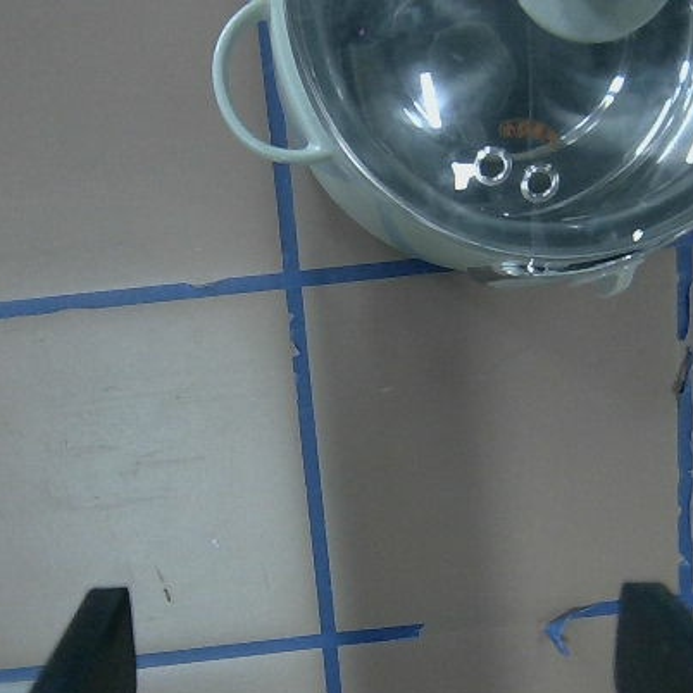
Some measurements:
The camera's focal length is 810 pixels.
Measure how far the pot at 526,140 is from the gripper's fingertips. A rough figure will do. Tell me briefly. Answer: The distance from the fingertips to the pot at 526,140 is 14 inches.
